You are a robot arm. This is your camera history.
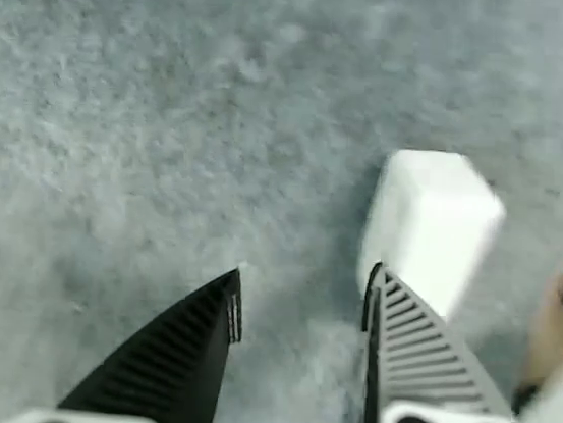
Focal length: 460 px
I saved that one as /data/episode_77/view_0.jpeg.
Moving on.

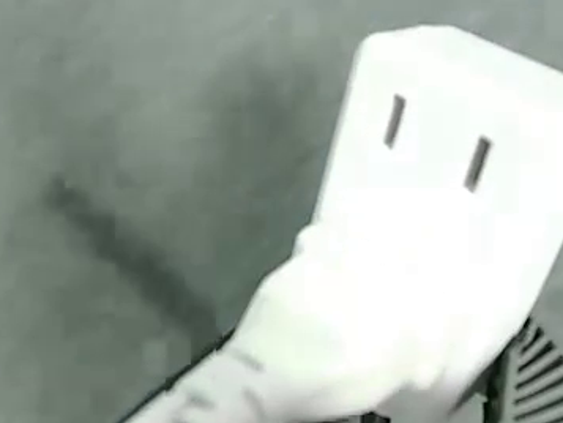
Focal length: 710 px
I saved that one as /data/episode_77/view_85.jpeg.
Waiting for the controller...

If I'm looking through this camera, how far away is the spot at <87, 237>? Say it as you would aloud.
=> Two hundred twenty-seven millimetres
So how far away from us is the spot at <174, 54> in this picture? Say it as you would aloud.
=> Two hundred millimetres
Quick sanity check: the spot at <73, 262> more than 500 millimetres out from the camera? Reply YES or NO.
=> NO
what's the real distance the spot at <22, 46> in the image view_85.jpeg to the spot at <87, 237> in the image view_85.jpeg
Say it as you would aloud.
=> Sixty millimetres
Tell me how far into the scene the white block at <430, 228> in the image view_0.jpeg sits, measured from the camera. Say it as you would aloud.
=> One hundred twelve millimetres
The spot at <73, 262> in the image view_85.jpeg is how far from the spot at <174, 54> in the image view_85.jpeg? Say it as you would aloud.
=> Seventy-five millimetres
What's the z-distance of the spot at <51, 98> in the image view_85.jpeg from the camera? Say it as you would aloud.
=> Two hundred twenty-two millimetres
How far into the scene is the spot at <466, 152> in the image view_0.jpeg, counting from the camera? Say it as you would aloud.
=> One hundred thirty-seven millimetres
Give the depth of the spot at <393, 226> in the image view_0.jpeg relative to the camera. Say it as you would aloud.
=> One hundred twenty-four millimetres
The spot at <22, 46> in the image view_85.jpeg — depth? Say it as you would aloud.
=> Two hundred twenty-three millimetres
